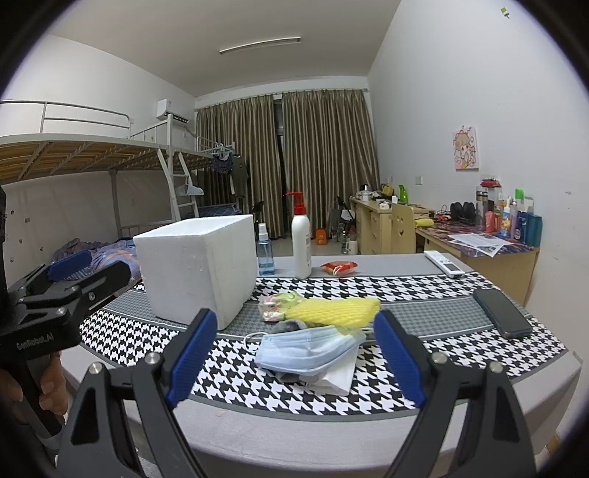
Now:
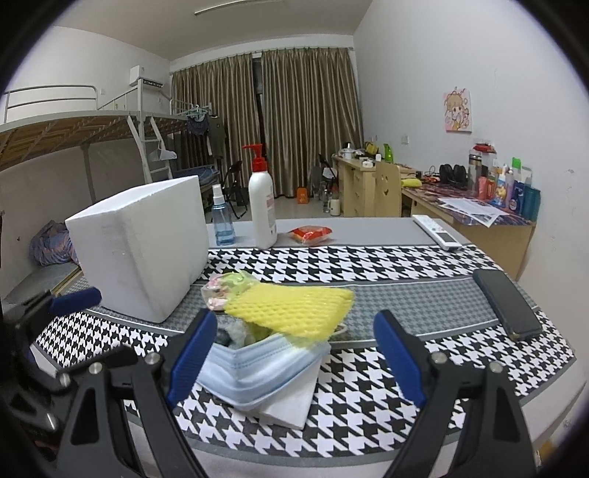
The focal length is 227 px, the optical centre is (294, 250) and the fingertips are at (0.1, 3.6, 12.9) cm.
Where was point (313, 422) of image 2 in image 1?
[354, 391]
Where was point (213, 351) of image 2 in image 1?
[282, 339]
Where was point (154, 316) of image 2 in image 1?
[218, 324]
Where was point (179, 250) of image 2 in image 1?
[239, 274]
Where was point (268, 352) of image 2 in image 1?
[324, 336]
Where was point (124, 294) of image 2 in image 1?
[191, 305]
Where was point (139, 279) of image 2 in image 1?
[212, 293]
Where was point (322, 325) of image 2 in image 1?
[362, 316]
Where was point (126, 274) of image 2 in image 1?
[200, 287]
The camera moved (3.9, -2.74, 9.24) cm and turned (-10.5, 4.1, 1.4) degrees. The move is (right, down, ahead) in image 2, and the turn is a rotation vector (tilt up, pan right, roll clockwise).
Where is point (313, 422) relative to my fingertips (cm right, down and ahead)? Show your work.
Same point in image 1: (354, 391)
Lens distortion: too large to triangulate
Depth ~ 14.6 cm
Right of the camera ~ 1.5 cm
Down from the camera ~ 14.2 cm
Offset = (right, down, depth) - fingertips = (1.5, 14.2, 14.6) - (0.1, 3.6, 12.9) = (1.4, 10.6, 1.7) cm
Between the fingers? no
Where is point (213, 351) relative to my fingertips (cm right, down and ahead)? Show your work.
Same point in image 1: (282, 339)
Lens distortion: too large to triangulate
Depth ~ 16.2 cm
Right of the camera ~ -6.6 cm
Down from the camera ~ 8.2 cm
Offset = (right, down, depth) - fingertips = (-6.6, 8.2, 16.2) - (0.1, 3.6, 12.9) = (-6.7, 4.6, 3.3) cm
Between the fingers? no
